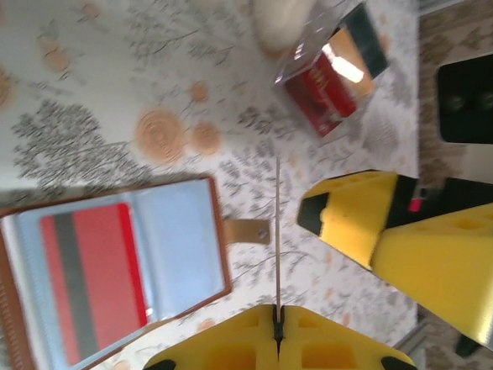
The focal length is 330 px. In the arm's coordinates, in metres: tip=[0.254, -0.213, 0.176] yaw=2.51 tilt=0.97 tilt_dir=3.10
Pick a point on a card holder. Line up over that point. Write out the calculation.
Card holder: pixel (180, 235)
Where the gripper would land: (81, 269)
Error right in the image ≈ 0.072 m
Error up in the image ≈ 0.014 m
Image right, in the arm's axes = (cos(yaw), sin(yaw)) = (cos(2.51), sin(2.51)) = (-0.807, 0.590)
Image up, in the arm's axes = (-sin(yaw), cos(yaw)) = (-0.590, -0.807)
Move = error right × image right + error up × image up = 0.072 × (-0.807, 0.590) + 0.014 × (-0.590, -0.807) = (-0.066, 0.031) m
Goal = tip + move = (0.254, -0.213) + (-0.066, 0.031) = (0.188, -0.182) m
Length of the move = √((-0.066)² + 0.031²) = 0.073 m
Lined up before moving (within 0.02 m)? 0.073 ≥ 0.02, so no
